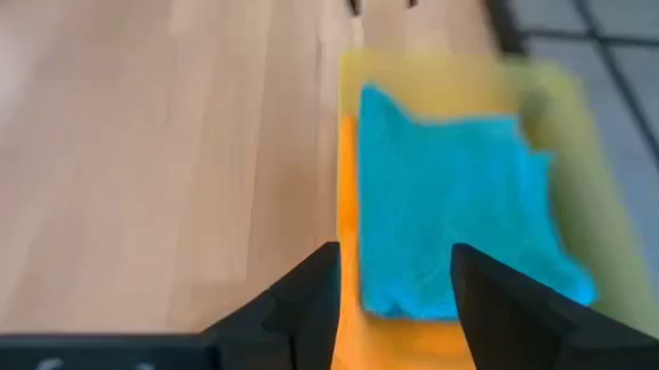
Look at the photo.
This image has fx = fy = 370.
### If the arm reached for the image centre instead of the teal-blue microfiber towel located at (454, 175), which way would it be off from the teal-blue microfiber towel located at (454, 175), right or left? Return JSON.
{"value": "left"}

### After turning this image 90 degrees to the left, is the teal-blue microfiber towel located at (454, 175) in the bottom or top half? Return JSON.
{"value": "top"}

